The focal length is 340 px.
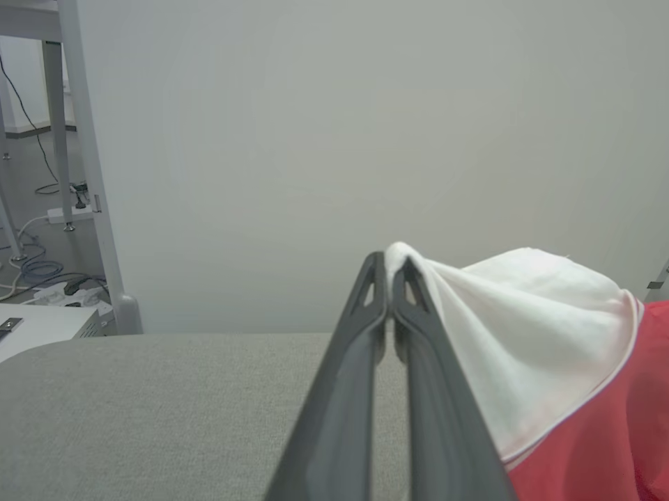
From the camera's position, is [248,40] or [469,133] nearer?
[248,40]

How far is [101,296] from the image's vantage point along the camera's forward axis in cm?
104.0

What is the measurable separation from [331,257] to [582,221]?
0.525 metres

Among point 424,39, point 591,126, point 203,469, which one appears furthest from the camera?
point 591,126

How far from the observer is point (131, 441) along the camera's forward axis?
13.66 inches

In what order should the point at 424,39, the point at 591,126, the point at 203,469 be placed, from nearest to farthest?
the point at 203,469
the point at 424,39
the point at 591,126

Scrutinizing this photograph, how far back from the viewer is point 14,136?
246.9 centimetres

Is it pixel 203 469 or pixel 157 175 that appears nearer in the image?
pixel 203 469

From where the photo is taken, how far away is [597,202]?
24.45 inches

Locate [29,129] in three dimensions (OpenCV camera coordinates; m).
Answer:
(-2.146, -0.854, 2.524)

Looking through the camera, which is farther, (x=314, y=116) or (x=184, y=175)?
(x=184, y=175)

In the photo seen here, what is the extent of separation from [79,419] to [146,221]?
1.227 ft

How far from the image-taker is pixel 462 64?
0.510m

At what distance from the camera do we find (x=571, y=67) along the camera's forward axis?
19.82 inches

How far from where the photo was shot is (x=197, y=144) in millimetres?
583

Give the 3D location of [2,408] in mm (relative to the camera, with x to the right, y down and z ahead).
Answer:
(-345, 165, 378)

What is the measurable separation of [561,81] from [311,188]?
1.529 ft

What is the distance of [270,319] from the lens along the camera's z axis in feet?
2.514

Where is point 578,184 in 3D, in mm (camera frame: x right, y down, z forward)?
(473, -130, 603)

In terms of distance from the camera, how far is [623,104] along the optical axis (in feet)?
1.732

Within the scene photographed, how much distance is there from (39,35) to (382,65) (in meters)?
0.644

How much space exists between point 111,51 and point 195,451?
0.552 m

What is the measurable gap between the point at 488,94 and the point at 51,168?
7.851 feet
